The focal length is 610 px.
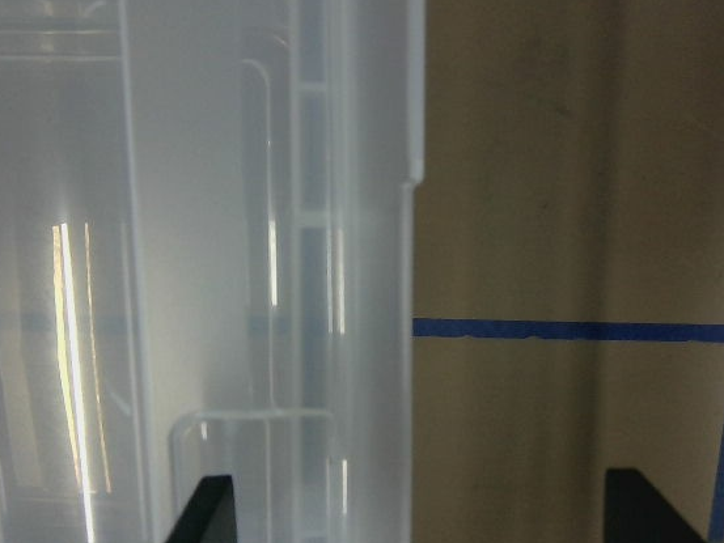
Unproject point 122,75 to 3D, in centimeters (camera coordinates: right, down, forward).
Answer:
(-11.7, -9.6, 29.7)

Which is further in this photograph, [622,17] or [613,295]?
[613,295]

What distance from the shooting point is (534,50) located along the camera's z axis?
300 millimetres

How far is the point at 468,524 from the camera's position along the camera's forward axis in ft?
1.13

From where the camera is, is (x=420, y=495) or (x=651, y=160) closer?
(x=651, y=160)

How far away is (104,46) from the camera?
0.29m

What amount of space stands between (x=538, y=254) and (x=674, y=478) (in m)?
0.15

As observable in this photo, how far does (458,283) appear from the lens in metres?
0.32

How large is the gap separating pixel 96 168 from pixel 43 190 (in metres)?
0.03

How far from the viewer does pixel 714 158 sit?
1.017 ft

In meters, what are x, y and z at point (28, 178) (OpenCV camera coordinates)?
(-0.167, -0.046, 0.306)

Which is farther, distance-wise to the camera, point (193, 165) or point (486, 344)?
point (486, 344)

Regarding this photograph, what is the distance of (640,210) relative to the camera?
0.31 metres

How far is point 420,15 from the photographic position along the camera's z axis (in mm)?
297

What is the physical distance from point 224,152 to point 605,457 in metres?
0.26

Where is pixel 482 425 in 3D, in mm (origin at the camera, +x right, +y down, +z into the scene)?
(66, 85, 335)

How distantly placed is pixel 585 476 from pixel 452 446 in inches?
3.07

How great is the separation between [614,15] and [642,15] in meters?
0.01

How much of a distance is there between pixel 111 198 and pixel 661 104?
11.08 inches

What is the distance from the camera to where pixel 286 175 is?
12.11 inches

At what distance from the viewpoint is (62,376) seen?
324 mm
